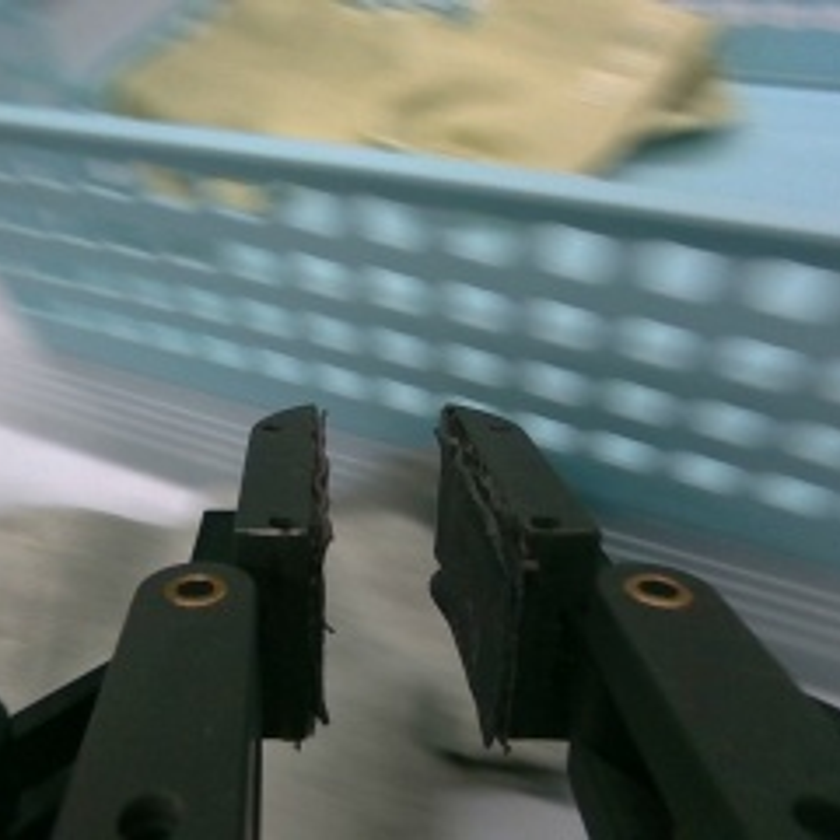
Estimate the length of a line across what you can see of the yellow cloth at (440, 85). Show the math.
Real span ≈ 18.7 cm
Edge pixels: (117, 85), (719, 85)
Span in pixels = 719 - 117 = 602 px
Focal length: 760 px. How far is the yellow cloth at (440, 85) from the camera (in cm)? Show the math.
Depth = focal length × real span / span in pixels = 760 × 18.7 / 602 = 23.6 cm
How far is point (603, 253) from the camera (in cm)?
11.3
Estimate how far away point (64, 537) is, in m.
0.177
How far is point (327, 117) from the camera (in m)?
0.258
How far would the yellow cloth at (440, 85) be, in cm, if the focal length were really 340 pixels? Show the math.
Depth = focal length × real span / span in pixels = 340 × 18.7 / 602 = 10.6 cm
